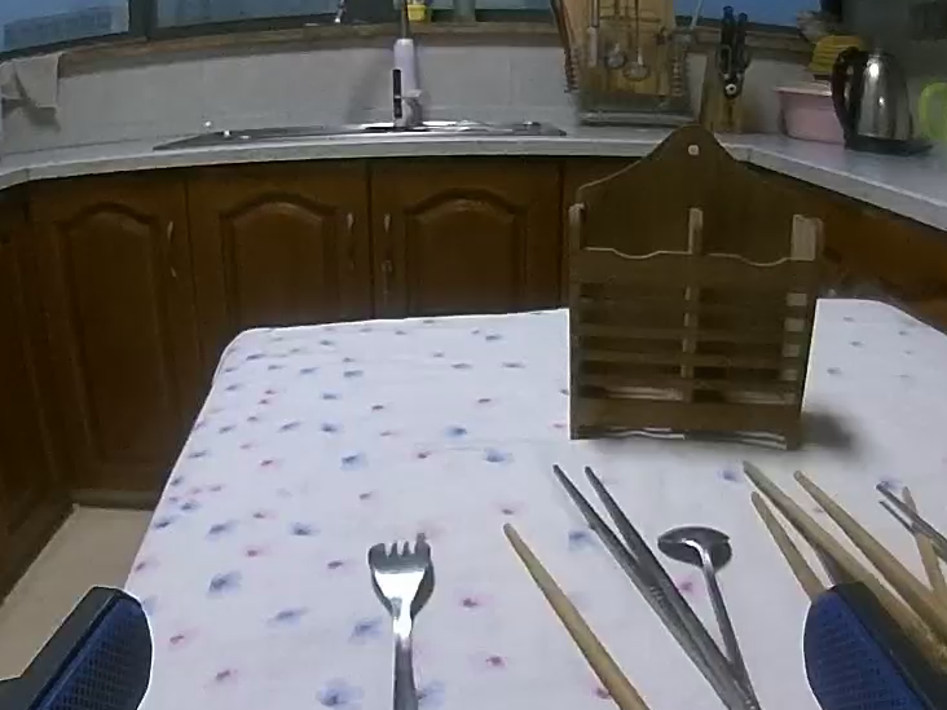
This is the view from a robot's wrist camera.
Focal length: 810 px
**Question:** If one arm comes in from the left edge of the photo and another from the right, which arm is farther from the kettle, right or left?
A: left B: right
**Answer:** A

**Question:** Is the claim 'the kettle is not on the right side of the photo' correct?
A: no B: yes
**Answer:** A

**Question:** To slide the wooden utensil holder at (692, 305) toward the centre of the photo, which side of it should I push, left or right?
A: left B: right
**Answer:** B

